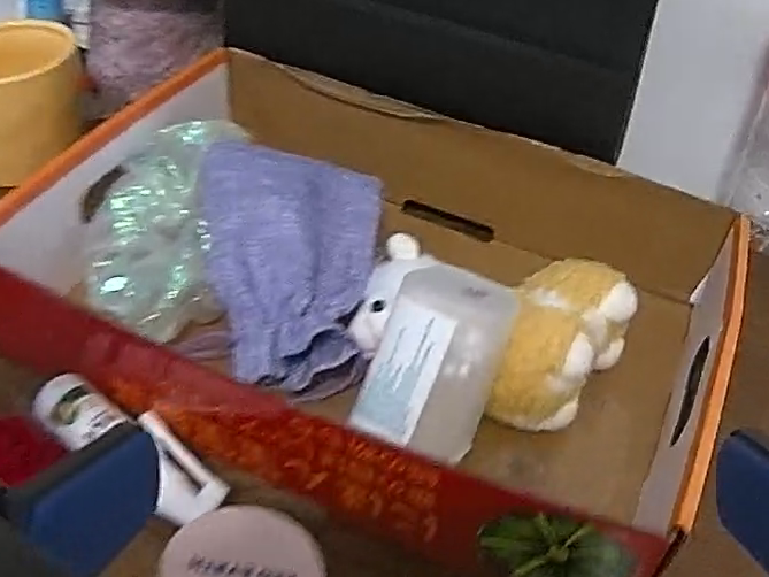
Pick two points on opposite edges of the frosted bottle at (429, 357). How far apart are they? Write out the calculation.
True span ≈ 4.6 cm
Opposite edges: (379, 338), (490, 381)
Apparent span = √((490 - 379)² + (381 - 338)²) = 119 px
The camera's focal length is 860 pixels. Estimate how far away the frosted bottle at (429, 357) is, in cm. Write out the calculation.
Distance from the camera = focal length · true span / apparent span = 860 · 4.6 / 119 = 33.2 cm
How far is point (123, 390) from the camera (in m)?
0.354
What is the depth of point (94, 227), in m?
0.412
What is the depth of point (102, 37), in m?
0.578
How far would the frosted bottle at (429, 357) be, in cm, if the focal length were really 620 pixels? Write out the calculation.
Distance from the camera = focal length · true span / apparent span = 620 · 4.6 / 119 = 24.0 cm
